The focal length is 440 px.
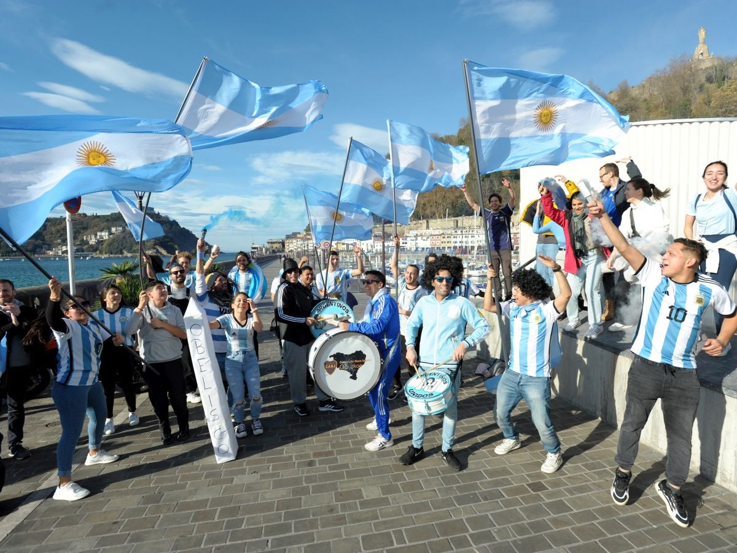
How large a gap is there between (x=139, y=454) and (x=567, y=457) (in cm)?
465

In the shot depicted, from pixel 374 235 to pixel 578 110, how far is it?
46.4 m

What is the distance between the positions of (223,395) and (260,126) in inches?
147

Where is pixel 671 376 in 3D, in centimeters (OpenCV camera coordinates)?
(235, 77, 336)

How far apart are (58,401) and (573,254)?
20.6 ft

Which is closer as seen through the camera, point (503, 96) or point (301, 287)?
point (503, 96)

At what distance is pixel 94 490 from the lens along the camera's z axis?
4.26 m

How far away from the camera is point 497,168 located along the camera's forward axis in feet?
16.9

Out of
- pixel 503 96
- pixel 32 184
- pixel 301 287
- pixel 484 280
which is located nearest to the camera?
pixel 32 184

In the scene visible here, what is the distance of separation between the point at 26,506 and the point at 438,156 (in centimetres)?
794

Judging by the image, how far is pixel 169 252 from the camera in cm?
936

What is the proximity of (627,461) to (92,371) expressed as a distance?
195 inches

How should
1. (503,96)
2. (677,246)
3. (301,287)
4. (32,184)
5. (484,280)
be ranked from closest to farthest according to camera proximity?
(677,246)
(32,184)
(503,96)
(301,287)
(484,280)

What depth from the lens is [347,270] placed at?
9.12 metres

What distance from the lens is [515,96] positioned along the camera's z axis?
5077mm

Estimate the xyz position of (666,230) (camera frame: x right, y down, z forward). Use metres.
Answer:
(3.69, -0.57, 5.36)

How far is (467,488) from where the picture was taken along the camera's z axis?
3.96 metres

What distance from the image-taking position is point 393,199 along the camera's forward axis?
8.84 m

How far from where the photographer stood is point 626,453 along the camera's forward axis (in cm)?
358

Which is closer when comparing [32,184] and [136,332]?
[32,184]

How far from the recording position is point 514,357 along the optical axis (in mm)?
4269

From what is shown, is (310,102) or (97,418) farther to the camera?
(310,102)

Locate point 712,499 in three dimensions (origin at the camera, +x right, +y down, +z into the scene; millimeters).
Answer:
(2848, 1848, 3578)
